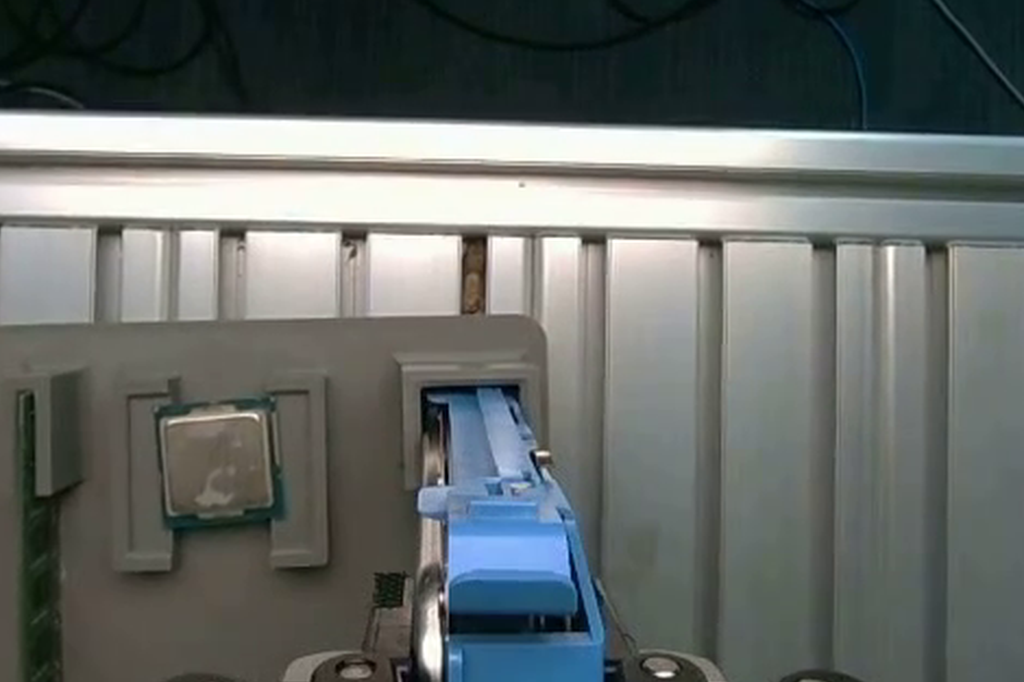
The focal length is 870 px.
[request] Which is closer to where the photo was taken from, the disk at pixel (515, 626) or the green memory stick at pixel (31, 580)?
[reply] disk
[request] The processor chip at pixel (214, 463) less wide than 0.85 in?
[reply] Nope.
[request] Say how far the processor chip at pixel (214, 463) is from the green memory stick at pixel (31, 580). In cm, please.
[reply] 6.2
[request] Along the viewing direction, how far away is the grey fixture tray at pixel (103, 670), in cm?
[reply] 26.7
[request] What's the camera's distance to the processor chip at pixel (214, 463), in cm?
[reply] 26.0
